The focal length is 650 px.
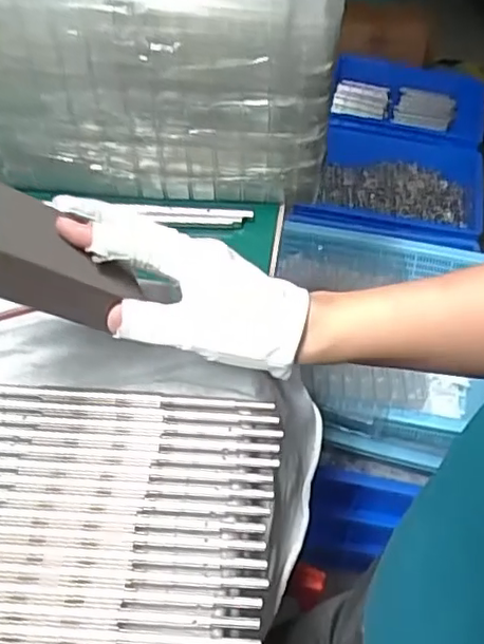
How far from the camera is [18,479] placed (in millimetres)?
360

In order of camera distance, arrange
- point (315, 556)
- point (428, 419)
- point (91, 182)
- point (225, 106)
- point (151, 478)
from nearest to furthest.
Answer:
point (151, 478) < point (225, 106) < point (91, 182) < point (428, 419) < point (315, 556)

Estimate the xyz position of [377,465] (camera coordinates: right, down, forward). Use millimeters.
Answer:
(187, 197, 871)

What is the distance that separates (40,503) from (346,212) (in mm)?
1083

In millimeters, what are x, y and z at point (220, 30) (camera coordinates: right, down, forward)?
(-13, -183, 434)

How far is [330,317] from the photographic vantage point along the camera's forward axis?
1.252 ft

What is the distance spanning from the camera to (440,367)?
1.327 feet

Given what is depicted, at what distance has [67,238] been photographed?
1.147 feet

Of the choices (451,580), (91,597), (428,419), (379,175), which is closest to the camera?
(451,580)

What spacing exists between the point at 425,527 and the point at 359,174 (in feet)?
4.30

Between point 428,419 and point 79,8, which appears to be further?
point 428,419

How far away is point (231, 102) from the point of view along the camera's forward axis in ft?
1.52

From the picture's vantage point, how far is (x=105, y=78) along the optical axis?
0.45m

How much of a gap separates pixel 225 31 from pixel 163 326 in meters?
0.20

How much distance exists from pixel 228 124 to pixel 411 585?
13.54 inches

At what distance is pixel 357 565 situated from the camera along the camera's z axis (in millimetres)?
1004

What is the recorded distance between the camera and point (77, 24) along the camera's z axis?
0.43 m

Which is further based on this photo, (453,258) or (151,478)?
(453,258)

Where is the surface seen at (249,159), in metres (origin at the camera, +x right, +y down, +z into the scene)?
(0.007, -0.118, 0.495)

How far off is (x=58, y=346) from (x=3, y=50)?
0.629 feet

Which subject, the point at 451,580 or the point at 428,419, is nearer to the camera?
the point at 451,580

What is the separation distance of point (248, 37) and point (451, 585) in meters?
0.36

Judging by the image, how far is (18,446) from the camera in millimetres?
374
